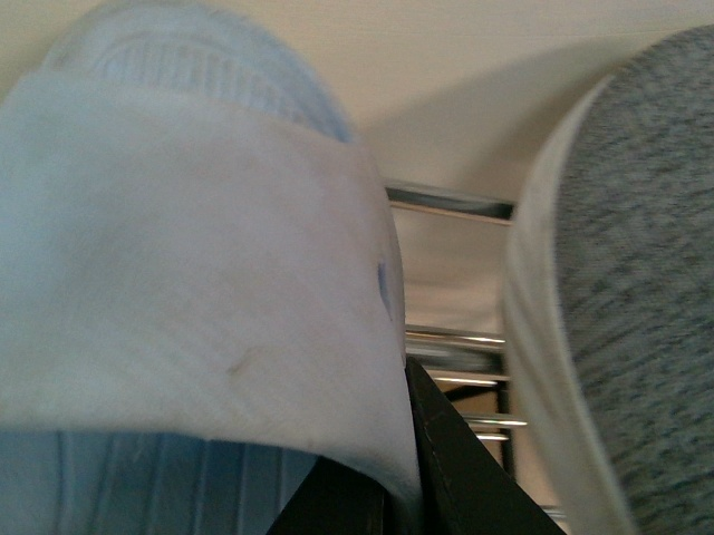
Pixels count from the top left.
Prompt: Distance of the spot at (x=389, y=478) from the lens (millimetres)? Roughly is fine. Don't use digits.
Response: Sixty-three millimetres

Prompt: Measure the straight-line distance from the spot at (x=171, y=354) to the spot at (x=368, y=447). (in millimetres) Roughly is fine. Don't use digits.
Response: Thirty-two millimetres

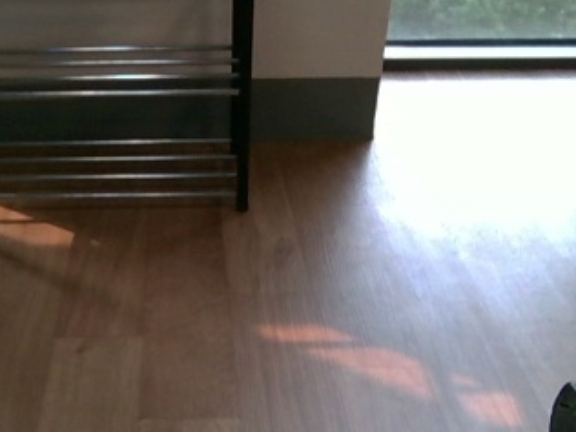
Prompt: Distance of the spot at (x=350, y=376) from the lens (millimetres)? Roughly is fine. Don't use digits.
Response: Eight hundred thirteen millimetres

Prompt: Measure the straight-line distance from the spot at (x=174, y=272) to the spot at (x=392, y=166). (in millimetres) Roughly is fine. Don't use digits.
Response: Four hundred eighty-two millimetres

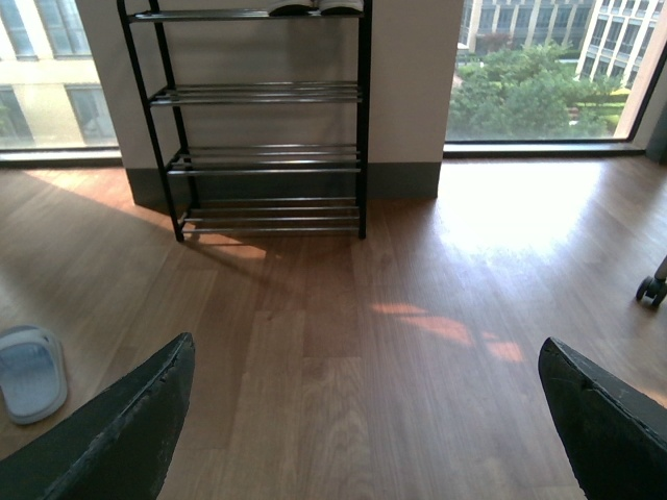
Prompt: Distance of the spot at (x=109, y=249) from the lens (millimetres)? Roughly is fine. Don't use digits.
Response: One thousand sixty-nine millimetres

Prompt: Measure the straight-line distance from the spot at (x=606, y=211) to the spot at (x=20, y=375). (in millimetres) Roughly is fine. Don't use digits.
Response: One thousand five hundred nine millimetres

